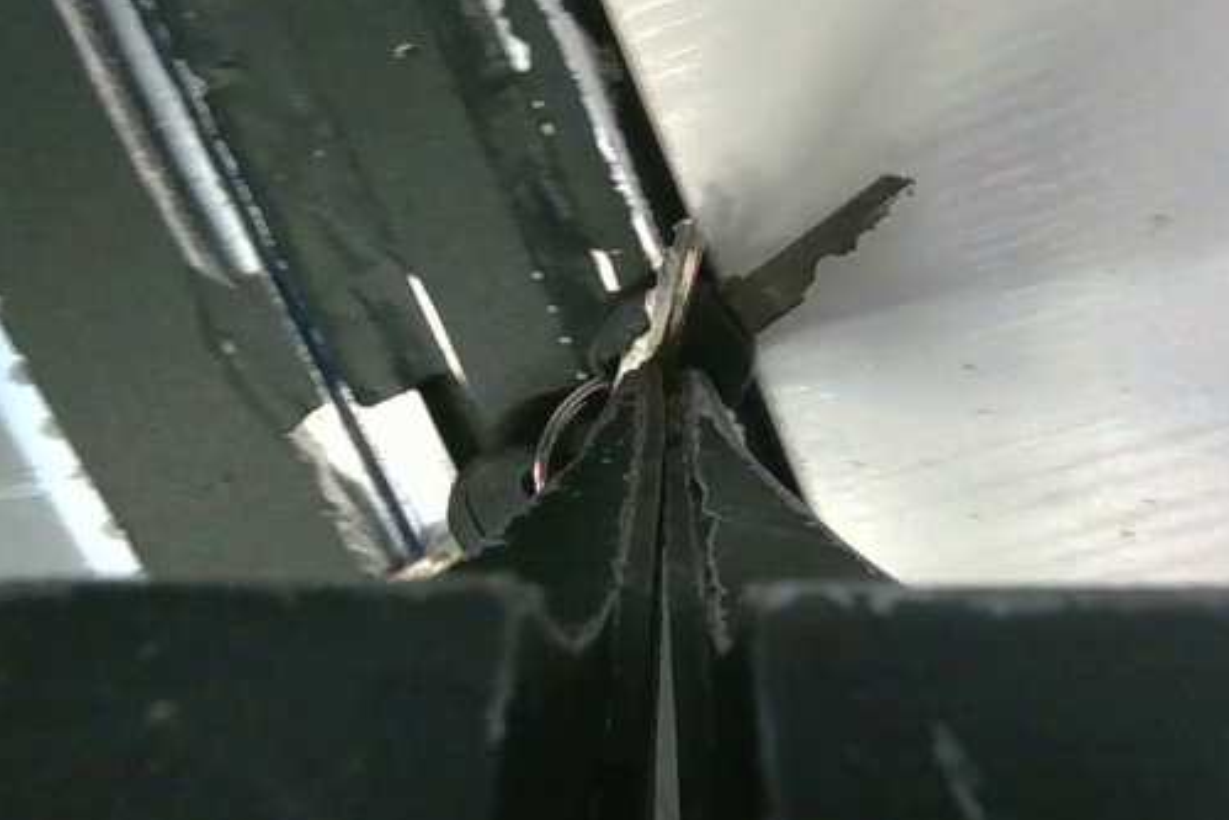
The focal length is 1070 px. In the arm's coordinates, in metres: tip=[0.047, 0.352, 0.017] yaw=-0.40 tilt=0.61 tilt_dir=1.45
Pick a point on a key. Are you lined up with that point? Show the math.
Key: at (818, 247)
Spot straight below the gripper: (677, 364)
Offset right in the image ≈ 0.020 m
Offset up in the image ≈ 0.019 m
Image right, in the arm's axes = (cos(yaw), sin(yaw)) = (cos(-0.40), sin(-0.40)) = (0.921, -0.389)
Image up, in the arm's axes = (-sin(yaw), cos(yaw)) = (0.389, 0.921)
Move = offset right * image right + offset up * image up = 0.020 * (0.921, -0.389) + 0.019 * (0.389, 0.921) = (0.026, 0.010) m
New position = tip + move = (0.047, 0.352) + (0.026, 0.010) = (0.073, 0.362) m
Distance to move = sqrt(0.026^2 + 0.010^2) = 0.028 m
Lined up (within 0.02 m)? 0.028 >= 0.02, so no
